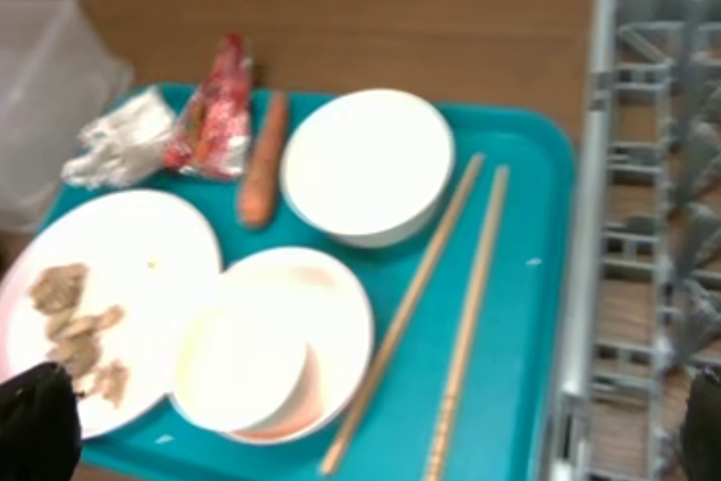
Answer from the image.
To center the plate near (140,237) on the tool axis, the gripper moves 18.9 centimeters left and 18.8 centimeters down.
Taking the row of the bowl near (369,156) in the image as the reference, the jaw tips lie below it.
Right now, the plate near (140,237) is 44.6 centimeters from the gripper tips.
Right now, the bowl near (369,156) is 37.0 centimeters from the gripper tips.
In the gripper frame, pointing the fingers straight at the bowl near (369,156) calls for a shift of 0.9 centimeters left and 11.6 centimeters down.
